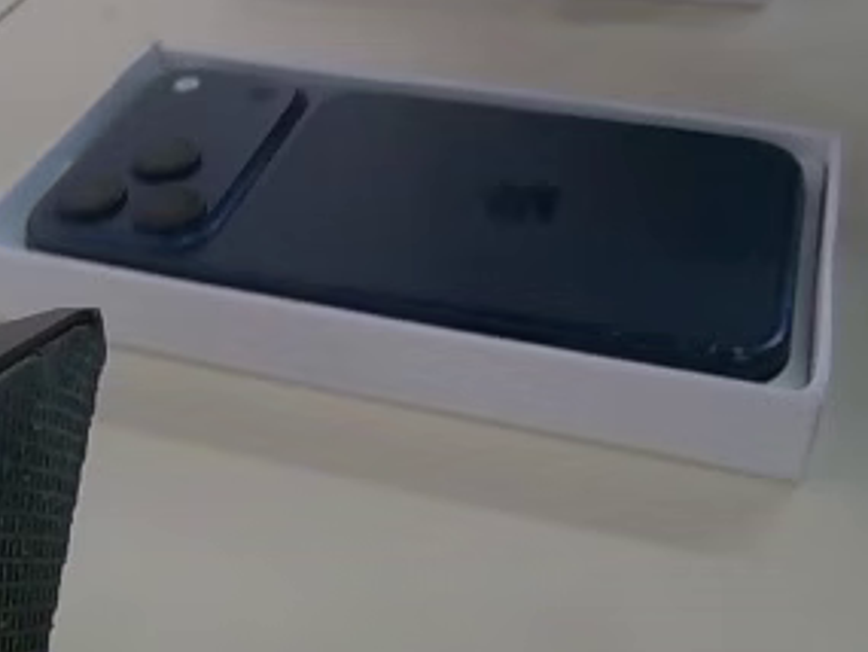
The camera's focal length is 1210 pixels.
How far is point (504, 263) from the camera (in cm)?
23.8
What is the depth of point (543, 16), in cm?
36.4
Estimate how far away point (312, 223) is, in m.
0.248
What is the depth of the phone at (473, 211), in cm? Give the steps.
Real size: about 15.0 cm
Edge pixels: (88, 146), (796, 267)
Size in pixels = sqrt((796 - 88)^2 + (267 - 146)^2) = 718 px
Depth = focal length * real size / size in pixels = 1210 * 15.0 / 718 = 25.3 cm
